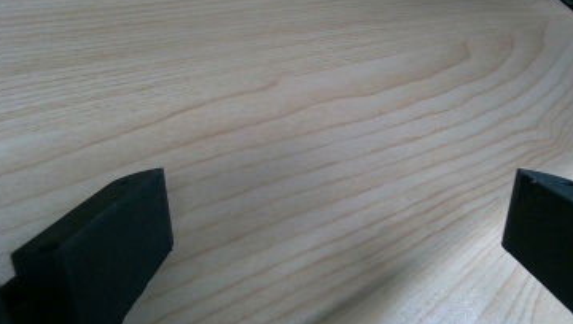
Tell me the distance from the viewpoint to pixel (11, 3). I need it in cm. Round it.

15 cm.

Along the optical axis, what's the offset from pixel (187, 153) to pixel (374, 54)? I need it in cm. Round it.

7 cm.

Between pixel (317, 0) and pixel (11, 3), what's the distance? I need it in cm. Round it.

16 cm.

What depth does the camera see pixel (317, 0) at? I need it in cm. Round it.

22 cm.

